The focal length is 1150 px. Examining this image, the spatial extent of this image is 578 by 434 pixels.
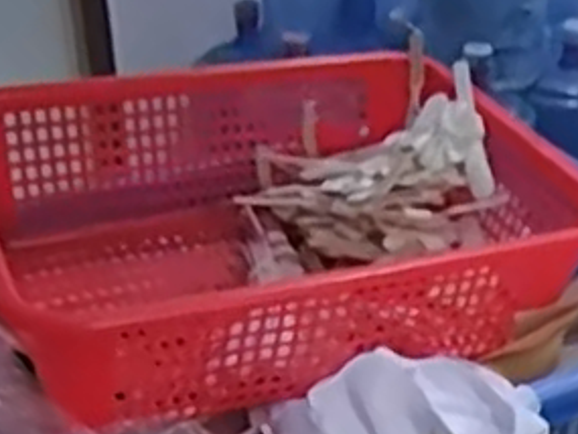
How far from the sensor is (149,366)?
694 mm

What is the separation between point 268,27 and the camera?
2.333m

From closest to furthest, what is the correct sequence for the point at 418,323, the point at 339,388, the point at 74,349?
the point at 339,388, the point at 74,349, the point at 418,323

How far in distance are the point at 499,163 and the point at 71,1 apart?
6.907 feet

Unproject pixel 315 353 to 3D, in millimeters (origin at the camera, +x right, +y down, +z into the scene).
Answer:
(16, 86, 719)

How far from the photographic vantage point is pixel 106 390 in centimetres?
70.1

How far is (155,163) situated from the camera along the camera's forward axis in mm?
922

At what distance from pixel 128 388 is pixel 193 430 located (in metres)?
0.048

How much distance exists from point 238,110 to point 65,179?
0.143 metres

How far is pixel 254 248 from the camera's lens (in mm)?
875

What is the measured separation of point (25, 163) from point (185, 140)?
4.87 inches

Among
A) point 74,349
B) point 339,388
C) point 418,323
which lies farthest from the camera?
point 418,323

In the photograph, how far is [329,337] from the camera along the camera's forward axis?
71.5 centimetres

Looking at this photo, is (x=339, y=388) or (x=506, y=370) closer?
(x=339, y=388)

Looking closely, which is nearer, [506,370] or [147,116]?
[506,370]

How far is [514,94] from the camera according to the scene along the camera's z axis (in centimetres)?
215.9

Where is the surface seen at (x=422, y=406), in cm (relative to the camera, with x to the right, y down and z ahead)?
(7.2, 10.2, 61.3)

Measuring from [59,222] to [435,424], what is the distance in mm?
408

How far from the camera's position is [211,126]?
0.933 metres

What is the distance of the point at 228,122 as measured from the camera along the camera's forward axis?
91.9 cm

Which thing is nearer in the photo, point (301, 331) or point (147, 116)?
point (301, 331)

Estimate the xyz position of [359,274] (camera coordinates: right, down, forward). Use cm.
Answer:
(4.2, 3.4, 68.7)

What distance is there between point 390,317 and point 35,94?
322mm
